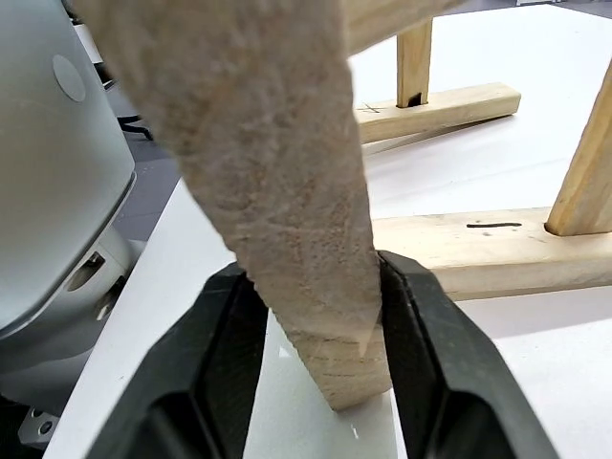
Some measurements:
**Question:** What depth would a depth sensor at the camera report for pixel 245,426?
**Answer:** 0.070 meters

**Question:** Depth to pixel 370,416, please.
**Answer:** 0.114 meters

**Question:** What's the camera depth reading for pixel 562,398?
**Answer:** 0.108 meters

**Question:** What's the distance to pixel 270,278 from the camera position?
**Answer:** 0.065 meters

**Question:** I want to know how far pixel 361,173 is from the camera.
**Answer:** 0.058 meters

